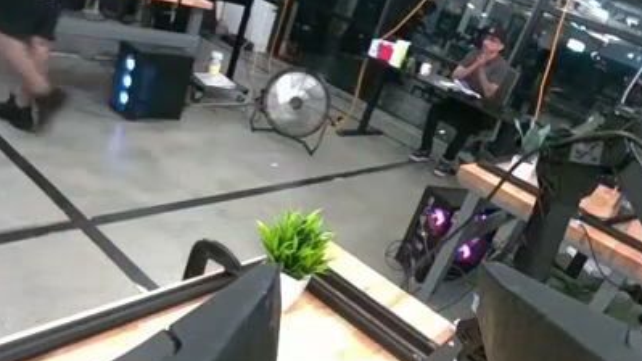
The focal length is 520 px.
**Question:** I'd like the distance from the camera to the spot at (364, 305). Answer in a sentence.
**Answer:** The camera is separated from the spot at (364, 305) by 95.4 cm.

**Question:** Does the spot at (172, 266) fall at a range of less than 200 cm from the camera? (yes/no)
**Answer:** no

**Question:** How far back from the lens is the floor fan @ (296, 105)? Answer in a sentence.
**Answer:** The floor fan @ (296, 105) lies at roughly 484.8 cm from the camera.

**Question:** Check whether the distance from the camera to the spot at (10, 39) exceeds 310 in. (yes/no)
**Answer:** no

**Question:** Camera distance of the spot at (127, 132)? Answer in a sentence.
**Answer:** From where the picture was taken, the spot at (127, 132) is about 391.7 cm away.

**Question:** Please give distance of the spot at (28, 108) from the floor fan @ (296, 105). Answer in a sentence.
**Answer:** Measured point to point, the spot at (28, 108) and the floor fan @ (296, 105) are 218.5 cm apart.

